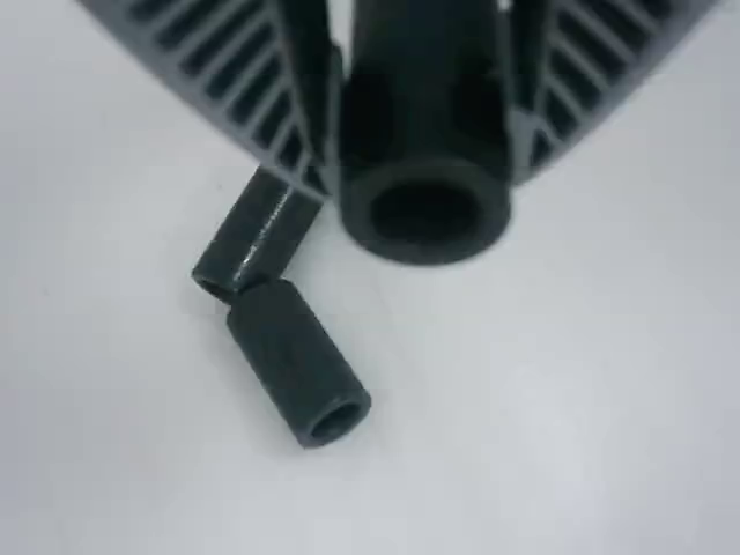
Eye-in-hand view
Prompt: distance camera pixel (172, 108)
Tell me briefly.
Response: Seen from the camera, pixel (172, 108) lies at a depth of 20.4 cm.

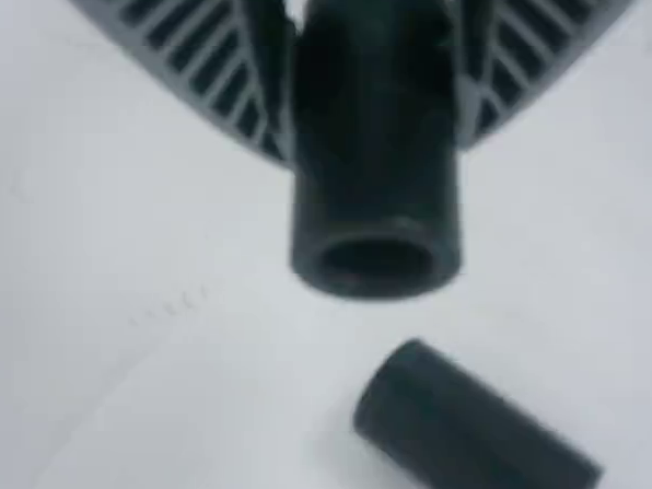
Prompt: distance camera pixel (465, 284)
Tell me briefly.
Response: Seen from the camera, pixel (465, 284) lies at a depth of 19.1 cm.

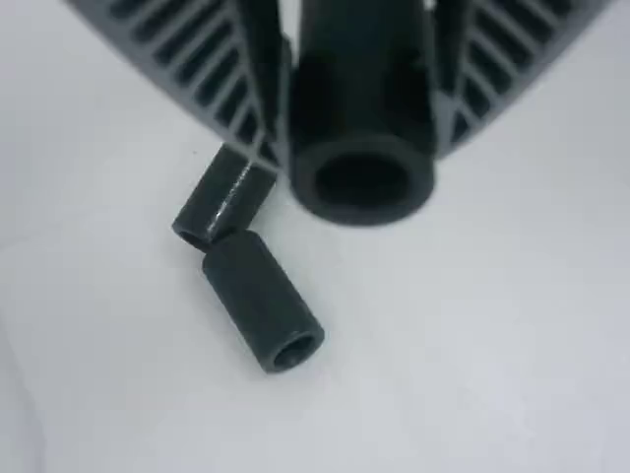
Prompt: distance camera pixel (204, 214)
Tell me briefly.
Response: Seen from the camera, pixel (204, 214) lies at a depth of 19.9 cm.

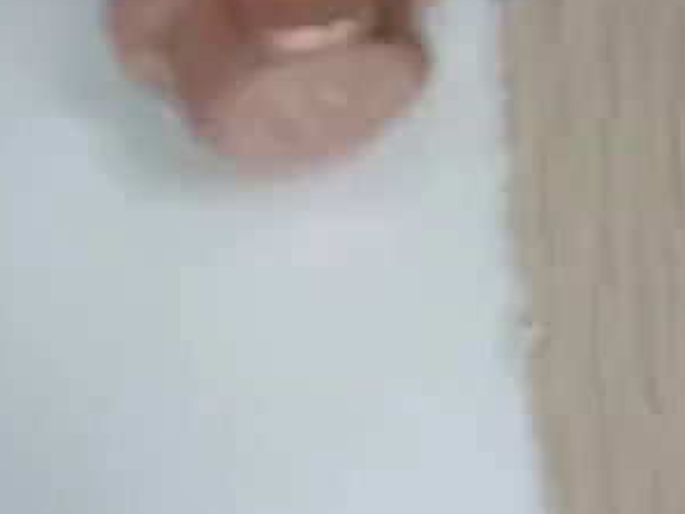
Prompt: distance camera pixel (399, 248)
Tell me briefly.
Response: Seen from the camera, pixel (399, 248) lies at a depth of 15.0 cm.

